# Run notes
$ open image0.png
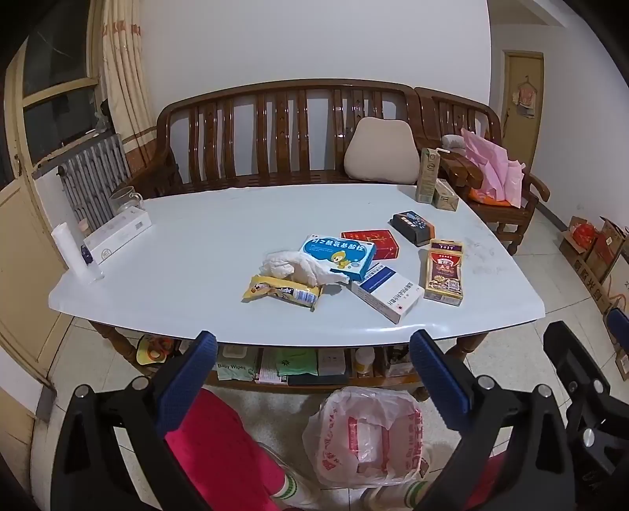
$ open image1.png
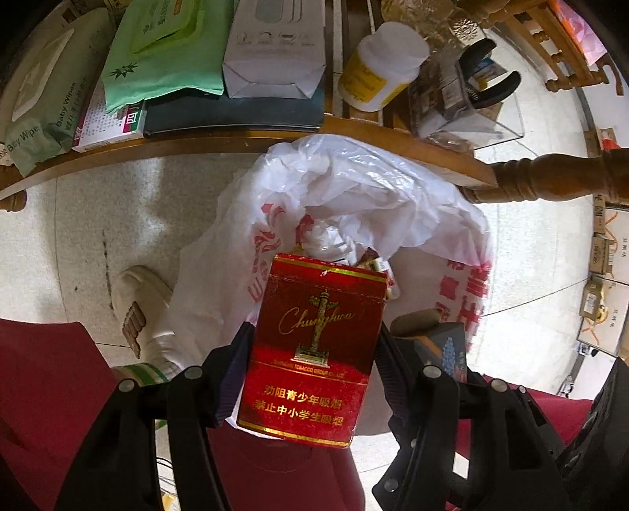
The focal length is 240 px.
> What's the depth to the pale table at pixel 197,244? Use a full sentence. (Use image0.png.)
Seen from the camera, the pale table at pixel 197,244 lies at a depth of 43.7 cm.
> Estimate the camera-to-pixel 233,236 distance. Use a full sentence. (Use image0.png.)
The distance between the lens and pixel 233,236 is 45.1 cm.
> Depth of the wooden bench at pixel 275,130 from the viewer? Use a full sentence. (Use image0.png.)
The z-distance from the camera to the wooden bench at pixel 275,130 is 127.2 cm.
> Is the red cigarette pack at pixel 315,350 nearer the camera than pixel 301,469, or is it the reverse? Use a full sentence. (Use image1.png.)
Between the red cigarette pack at pixel 315,350 and pixel 301,469, the lens is nearest to the red cigarette pack at pixel 315,350.
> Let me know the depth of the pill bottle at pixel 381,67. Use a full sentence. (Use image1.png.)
From the lens, the pill bottle at pixel 381,67 is about 11.8 cm away.
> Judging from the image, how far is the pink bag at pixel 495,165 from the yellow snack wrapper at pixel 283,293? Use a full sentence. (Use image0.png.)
Measured in 3D, the distance from the pink bag at pixel 495,165 to the yellow snack wrapper at pixel 283,293 is 124.1 cm.
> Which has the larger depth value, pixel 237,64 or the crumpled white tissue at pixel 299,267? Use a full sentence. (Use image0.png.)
Of pixel 237,64 and the crumpled white tissue at pixel 299,267, the more remote from the camera is pixel 237,64.
